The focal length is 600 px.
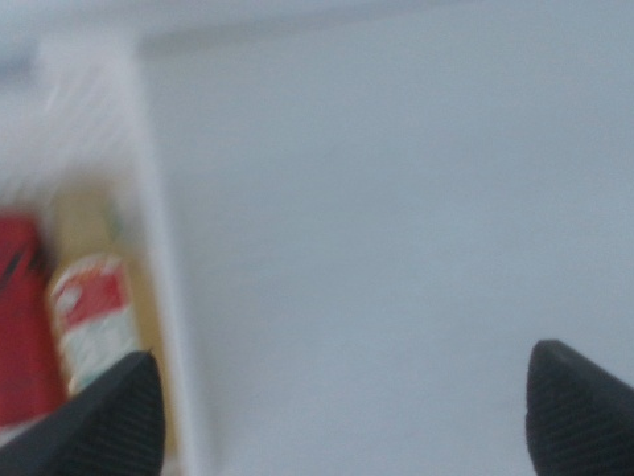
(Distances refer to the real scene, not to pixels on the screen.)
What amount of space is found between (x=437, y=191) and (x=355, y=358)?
150 millimetres

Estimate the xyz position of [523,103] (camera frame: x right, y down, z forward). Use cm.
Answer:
(17.4, -11.3, 50.2)

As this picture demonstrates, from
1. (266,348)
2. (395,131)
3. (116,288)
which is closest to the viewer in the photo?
(116,288)

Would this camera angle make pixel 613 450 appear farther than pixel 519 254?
No

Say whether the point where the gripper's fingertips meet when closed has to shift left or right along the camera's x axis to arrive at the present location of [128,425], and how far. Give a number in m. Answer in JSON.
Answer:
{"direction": "left", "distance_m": 0.038}

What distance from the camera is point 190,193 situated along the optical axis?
481 mm

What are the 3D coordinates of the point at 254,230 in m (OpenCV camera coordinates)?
(-0.049, -0.006, 0.472)

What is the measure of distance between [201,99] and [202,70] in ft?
0.092

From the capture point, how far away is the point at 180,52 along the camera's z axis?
521 mm

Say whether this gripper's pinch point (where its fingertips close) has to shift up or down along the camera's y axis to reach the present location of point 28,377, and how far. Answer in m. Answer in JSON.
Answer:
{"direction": "down", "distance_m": 0.054}

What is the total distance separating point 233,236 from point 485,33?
283 millimetres

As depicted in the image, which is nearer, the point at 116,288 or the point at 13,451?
the point at 13,451

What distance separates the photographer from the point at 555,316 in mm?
445

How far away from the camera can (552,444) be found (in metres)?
0.105

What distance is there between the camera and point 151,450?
11.1cm

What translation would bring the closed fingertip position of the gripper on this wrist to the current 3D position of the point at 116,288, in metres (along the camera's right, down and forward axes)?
(-0.133, 0.003, 0.264)

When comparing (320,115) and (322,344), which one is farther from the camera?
(320,115)

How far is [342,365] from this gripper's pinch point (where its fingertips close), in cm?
32.6

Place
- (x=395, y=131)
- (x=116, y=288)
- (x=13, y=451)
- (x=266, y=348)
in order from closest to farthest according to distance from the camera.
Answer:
1. (x=13, y=451)
2. (x=116, y=288)
3. (x=266, y=348)
4. (x=395, y=131)

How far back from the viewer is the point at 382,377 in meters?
0.435

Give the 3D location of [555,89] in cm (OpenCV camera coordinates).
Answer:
(20.2, -12.6, 50.6)

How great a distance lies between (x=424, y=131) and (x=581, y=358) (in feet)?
1.344

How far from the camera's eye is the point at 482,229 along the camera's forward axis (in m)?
0.468

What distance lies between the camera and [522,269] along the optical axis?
0.457 meters

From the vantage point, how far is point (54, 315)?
380 millimetres

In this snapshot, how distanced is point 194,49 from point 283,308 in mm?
242

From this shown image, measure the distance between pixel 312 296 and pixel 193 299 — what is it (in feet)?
0.294
